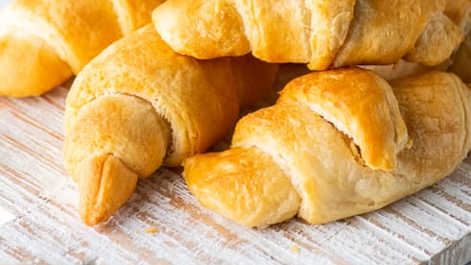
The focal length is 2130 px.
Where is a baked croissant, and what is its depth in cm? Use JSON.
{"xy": [308, 7], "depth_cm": 77.5}
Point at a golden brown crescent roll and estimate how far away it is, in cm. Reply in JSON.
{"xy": [342, 146], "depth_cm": 76.1}
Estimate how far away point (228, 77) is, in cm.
79.7
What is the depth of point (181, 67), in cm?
78.2
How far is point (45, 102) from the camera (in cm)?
83.5
